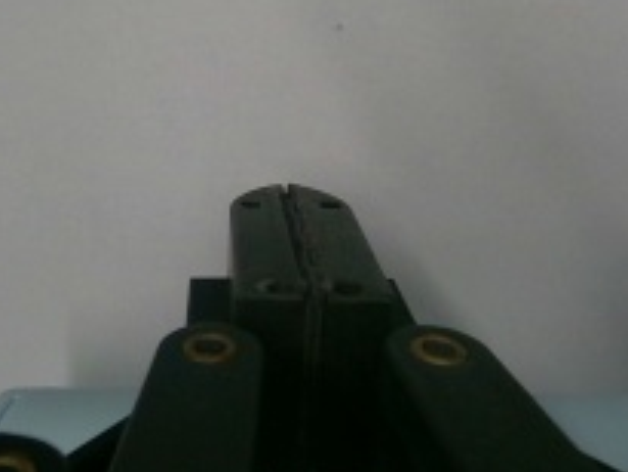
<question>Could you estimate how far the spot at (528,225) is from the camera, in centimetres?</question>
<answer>13cm</answer>
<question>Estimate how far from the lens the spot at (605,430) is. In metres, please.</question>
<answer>0.08m</answer>
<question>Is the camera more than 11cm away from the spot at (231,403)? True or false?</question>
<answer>false</answer>
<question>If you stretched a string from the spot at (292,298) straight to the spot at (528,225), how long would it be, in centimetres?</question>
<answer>6cm</answer>
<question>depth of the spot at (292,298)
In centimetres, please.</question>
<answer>8cm</answer>
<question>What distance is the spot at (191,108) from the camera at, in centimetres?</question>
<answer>13cm</answer>
